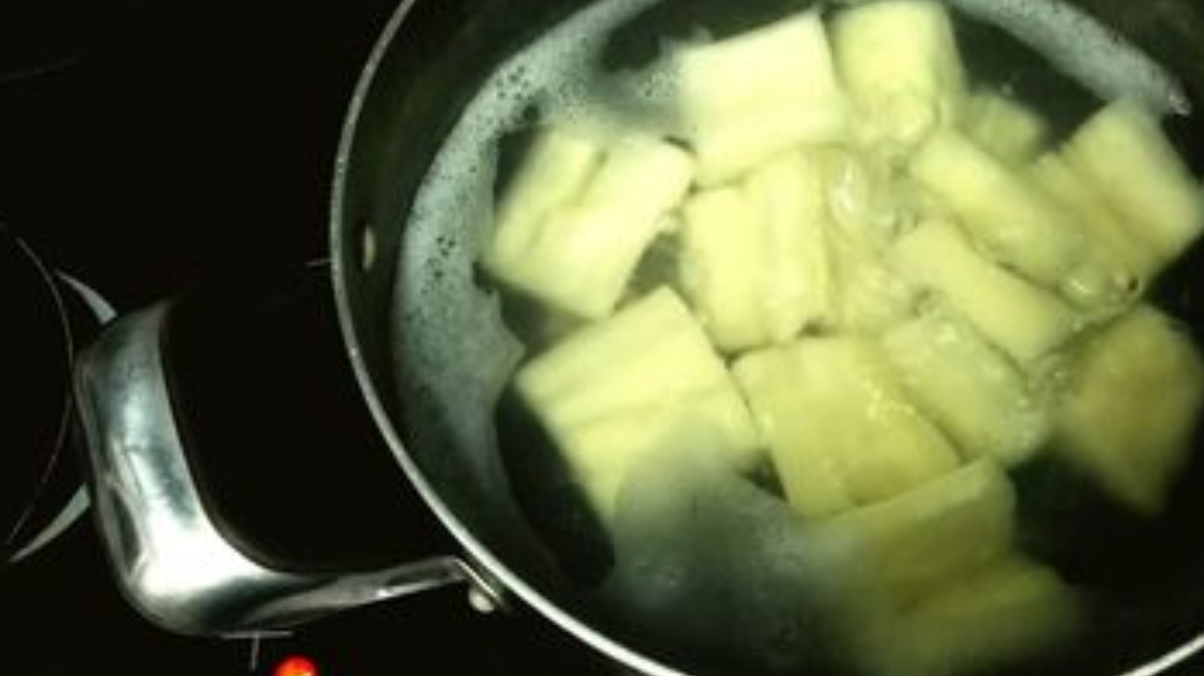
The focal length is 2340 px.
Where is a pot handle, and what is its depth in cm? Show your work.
Pixel: (246, 463)
Endpoints: (129, 315), (360, 605)
Size in the image = sqrt((360 - 129)^2 + (605 - 315)^2) = 371 px
Actual size: about 8.3 cm
Depth = focal length * actual size / size in the image = 2340 * 8.3 / 371 = 52.4 cm
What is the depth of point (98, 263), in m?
0.59
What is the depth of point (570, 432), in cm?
54.4
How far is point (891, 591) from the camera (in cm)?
51.9
